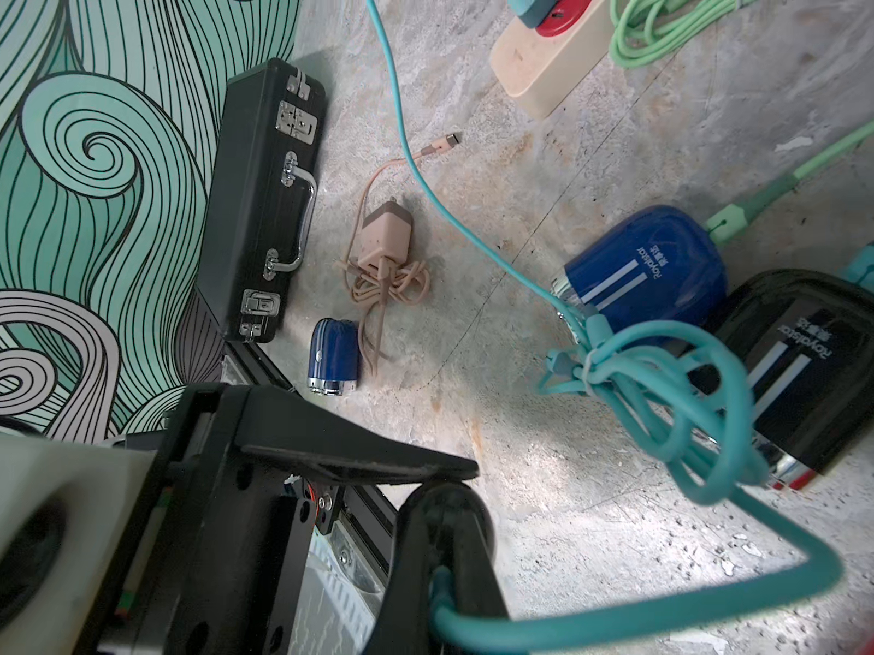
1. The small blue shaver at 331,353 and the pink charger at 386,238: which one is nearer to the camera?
the pink charger
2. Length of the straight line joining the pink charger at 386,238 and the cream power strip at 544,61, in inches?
around 6.0 in
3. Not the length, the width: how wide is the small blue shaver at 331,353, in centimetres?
around 4.9 cm
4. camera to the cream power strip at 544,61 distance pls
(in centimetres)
around 20.7 cm
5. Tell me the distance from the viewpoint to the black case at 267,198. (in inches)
around 16.4 in
